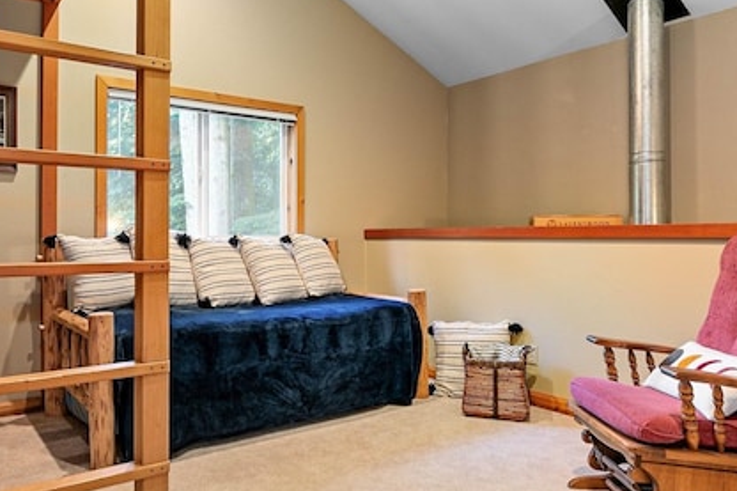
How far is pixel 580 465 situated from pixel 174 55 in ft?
10.6

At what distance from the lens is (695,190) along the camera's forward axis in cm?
372

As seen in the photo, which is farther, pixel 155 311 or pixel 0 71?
pixel 0 71

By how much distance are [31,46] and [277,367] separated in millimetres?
1895

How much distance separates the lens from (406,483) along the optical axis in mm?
2383

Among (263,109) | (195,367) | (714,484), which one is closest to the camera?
(714,484)

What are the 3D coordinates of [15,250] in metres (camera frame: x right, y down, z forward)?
(-1.99, 0.03, 3.10)

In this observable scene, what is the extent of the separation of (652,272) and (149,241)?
2498mm

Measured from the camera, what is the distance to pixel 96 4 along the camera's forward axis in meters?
3.39

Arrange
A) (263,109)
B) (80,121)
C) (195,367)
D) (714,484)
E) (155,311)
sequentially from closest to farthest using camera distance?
(155,311)
(714,484)
(195,367)
(80,121)
(263,109)

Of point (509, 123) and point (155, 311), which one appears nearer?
point (155, 311)

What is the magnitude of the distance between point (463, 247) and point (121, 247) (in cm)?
219

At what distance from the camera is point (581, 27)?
4.07m

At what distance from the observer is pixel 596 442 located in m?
2.42

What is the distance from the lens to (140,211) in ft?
5.70

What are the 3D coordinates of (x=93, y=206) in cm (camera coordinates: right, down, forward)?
(-167, -24, 339)

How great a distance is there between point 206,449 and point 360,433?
0.77 m

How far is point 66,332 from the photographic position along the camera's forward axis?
2.91 m

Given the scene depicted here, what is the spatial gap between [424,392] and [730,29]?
270 cm

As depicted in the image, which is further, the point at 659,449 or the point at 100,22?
the point at 100,22

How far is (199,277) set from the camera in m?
3.36

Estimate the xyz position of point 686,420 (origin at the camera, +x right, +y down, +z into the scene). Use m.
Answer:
(1.01, 0.57, 2.05)

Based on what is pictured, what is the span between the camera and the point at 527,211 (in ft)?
15.1
